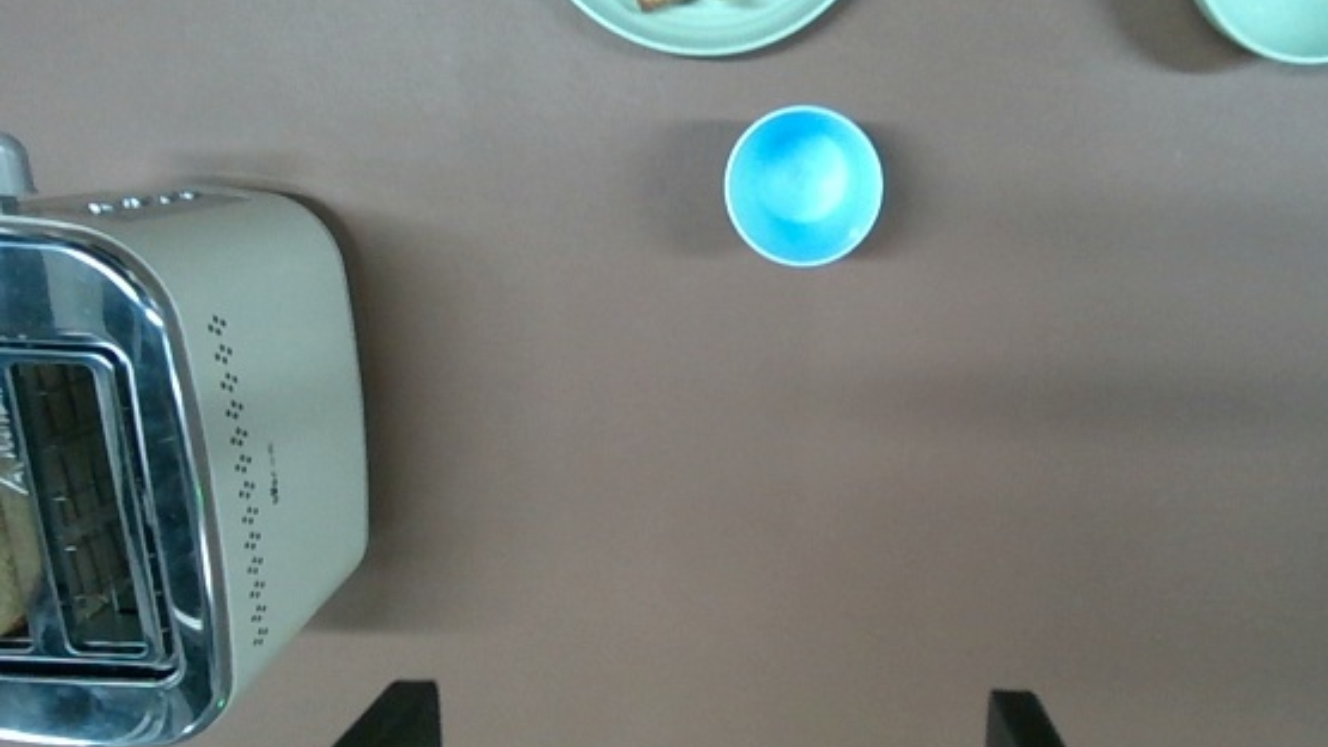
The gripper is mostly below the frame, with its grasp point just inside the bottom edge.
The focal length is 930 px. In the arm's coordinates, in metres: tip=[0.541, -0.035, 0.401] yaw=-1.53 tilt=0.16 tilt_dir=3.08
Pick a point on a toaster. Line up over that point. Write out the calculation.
Toaster: pixel (183, 448)
Where the gripper would land: (766, 325)
Gap right in the image: about -0.247 m
Gap up in the image: about -0.017 m
Image right, in the arm's axes = (cos(yaw), sin(yaw)) = (cos(-1.53), sin(-1.53)) = (0.041, -0.999)
Image up, in the arm's axes = (-sin(yaw), cos(yaw)) = (0.999, 0.041)
Move = gap right * image right + gap up * image up = -0.247 * (0.041, -0.999) + (-0.017) * (0.999, 0.041) = (-0.027, 0.246) m
Target = tip + move = (0.541, -0.035) + (-0.027, 0.246) = (0.514, 0.211) m
Length of the move = sqrt((-0.027)^2 + 0.246^2) = 0.247 m
Lined up to begin with (within 0.02 m)? 0.247 >= 0.02, so no
